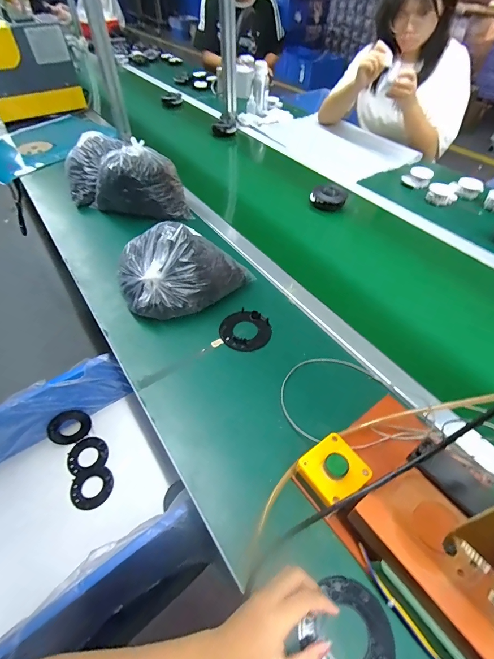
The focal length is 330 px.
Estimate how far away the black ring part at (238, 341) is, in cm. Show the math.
Edge pixels: (218, 330), (272, 330)
True size ~ 10.1 cm
Size in pixels = 272 - 218 = 54 px
Distance from the camera = focal length * true size / size in pixels = 330 * 10.1 / 54 = 61.7 cm
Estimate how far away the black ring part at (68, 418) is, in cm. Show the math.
Edge pixels: (46, 428), (91, 428)
True size ~ 11.3 cm
Size in pixels = 91 - 46 = 45 px
Distance from the camera = focal length * true size / size in pixels = 330 * 11.3 / 45 = 82.9 cm
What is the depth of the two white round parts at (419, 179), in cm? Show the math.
Edge pixels: (401, 177), (433, 177)
True size ~ 9.6 cm
Size in pixels = 433 - 401 = 32 px
Distance from the camera = focal length * true size / size in pixels = 330 * 9.6 / 32 = 99.0 cm
